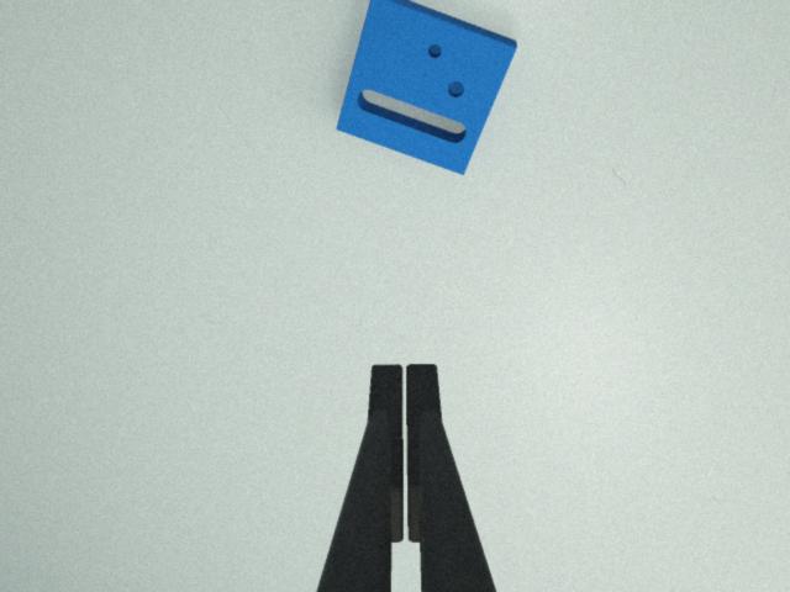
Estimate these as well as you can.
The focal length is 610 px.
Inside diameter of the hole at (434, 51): 0.6 centimeters
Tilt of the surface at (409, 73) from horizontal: 0 deg
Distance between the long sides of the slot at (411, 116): 1.0 centimeters
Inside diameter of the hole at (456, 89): 0.7 centimeters
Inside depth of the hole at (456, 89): 0.5 centimeters
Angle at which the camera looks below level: 54 deg
